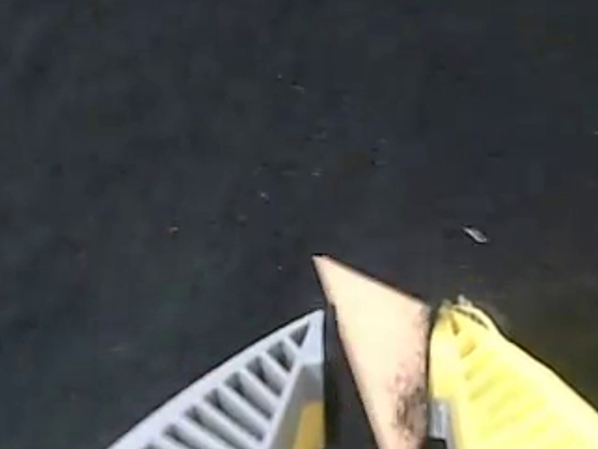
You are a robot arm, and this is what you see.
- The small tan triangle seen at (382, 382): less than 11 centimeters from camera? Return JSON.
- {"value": false}
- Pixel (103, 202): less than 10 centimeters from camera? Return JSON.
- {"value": false}
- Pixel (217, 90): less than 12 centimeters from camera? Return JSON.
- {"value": false}
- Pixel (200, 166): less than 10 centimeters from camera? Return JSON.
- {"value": false}
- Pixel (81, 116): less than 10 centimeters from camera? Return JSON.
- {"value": false}
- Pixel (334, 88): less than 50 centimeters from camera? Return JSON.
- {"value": true}
